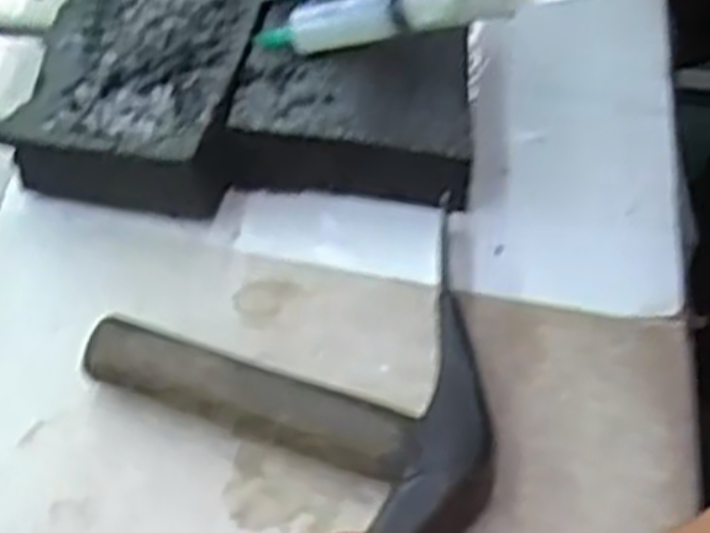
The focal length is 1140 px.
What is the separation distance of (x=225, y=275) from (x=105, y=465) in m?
0.079

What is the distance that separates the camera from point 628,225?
41.6 cm

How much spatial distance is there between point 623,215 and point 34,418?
219 mm

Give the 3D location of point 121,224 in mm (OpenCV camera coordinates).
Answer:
(-86, -16, 419)

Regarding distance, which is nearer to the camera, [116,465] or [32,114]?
[116,465]

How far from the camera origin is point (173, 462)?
367 millimetres

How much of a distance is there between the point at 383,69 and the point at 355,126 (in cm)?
2.8

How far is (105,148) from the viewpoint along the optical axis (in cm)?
39.7

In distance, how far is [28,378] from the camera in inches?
15.09

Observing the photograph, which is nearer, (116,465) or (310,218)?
(116,465)

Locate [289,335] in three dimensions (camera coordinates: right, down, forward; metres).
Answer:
(-0.022, 0.023, 0.390)

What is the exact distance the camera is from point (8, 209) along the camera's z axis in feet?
1.401

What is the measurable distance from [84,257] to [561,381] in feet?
0.570

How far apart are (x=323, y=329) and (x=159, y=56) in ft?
0.404

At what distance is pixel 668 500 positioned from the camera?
353mm

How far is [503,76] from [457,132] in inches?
2.21

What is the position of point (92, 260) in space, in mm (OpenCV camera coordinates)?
(-95, -2, 410)

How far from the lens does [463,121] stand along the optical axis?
0.402 metres

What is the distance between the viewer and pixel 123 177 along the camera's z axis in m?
0.404

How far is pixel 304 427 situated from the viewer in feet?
1.156

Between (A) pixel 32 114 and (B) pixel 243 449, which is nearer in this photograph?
(B) pixel 243 449
